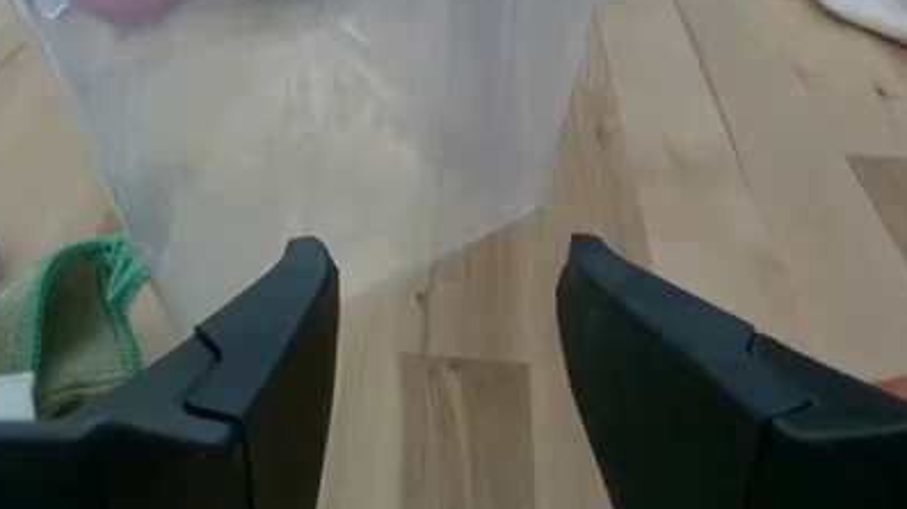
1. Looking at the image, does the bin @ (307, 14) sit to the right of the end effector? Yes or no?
No.
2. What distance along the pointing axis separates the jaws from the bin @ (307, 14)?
2.4 in.
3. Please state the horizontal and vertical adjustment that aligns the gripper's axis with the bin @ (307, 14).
Left: 1.0 in and up: 1.1 in.
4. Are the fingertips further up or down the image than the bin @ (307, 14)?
Down.
